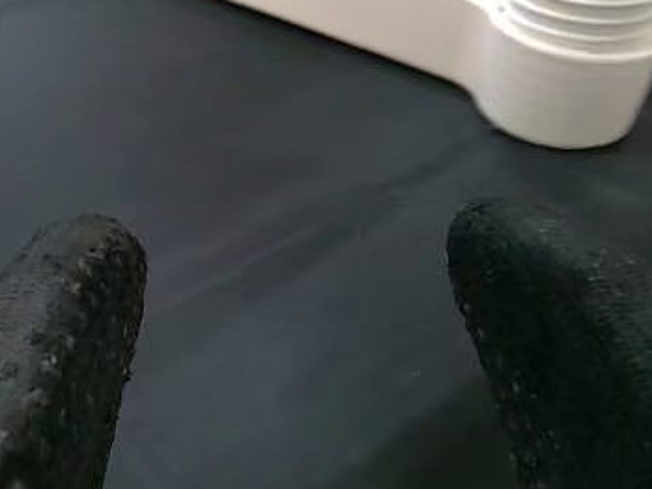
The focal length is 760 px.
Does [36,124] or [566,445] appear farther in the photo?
[36,124]

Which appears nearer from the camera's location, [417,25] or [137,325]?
[137,325]

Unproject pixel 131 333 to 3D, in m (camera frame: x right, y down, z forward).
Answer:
(-0.024, 0.011, 0.093)

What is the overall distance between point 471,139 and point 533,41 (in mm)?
38

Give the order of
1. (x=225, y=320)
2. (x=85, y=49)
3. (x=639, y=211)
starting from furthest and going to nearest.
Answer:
(x=85, y=49)
(x=639, y=211)
(x=225, y=320)

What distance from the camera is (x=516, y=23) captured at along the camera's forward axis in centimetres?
24.8

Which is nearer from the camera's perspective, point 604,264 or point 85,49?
point 604,264

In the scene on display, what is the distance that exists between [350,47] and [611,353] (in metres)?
0.248

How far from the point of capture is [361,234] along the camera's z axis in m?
0.223

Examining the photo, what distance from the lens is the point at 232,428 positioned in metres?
0.172

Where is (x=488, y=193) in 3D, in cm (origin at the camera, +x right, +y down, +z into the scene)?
(5.1, -1.7, 24.2)

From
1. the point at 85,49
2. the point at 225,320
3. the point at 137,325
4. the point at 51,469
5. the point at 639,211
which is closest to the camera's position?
the point at 51,469

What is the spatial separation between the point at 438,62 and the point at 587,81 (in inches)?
2.25

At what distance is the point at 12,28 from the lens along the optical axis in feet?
0.966

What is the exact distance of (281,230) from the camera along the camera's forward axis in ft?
0.725

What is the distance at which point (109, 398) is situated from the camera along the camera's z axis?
0.082 meters

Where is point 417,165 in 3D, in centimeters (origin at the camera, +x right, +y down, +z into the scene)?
(3.0, -2.6, 24.9)

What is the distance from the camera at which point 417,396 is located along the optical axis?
0.602ft

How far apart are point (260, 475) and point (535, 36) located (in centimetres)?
16.4

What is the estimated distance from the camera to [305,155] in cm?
24.8

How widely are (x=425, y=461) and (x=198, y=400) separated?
5.2 cm

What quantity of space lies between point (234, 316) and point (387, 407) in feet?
0.148

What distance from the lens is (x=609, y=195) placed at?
245 mm
